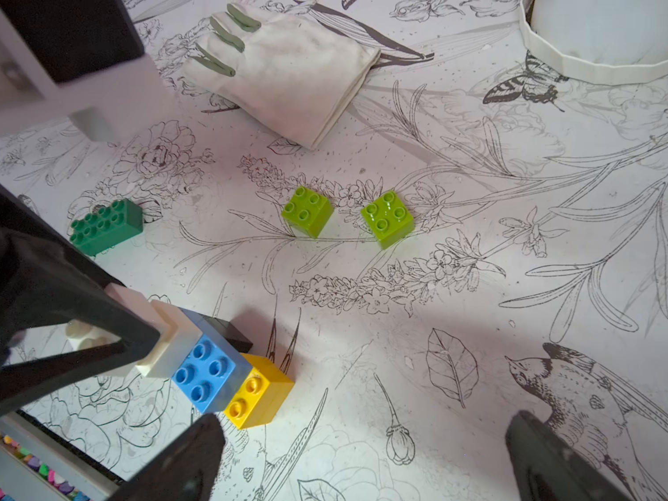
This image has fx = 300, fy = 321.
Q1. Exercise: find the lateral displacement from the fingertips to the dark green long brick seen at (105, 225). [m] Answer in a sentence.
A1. To be in line with the dark green long brick seen at (105, 225), the fingertips should slide 0.259 metres to the left.

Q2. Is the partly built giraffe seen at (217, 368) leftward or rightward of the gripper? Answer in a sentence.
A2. To grasp the partly built giraffe seen at (217, 368), the jaws have to slide left.

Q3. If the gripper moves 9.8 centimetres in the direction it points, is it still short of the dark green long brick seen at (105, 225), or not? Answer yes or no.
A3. Yes

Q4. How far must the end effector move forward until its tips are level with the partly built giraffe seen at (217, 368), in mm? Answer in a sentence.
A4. Only counting the approach direction, the partly built giraffe seen at (217, 368) is forward of the fingertip plane by 71 millimetres.

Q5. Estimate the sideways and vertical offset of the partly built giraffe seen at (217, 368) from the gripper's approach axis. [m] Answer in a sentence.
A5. To line the gripper up with the partly built giraffe seen at (217, 368) in its own frame, it should move 0.090 metres to the left and 0.048 metres down.

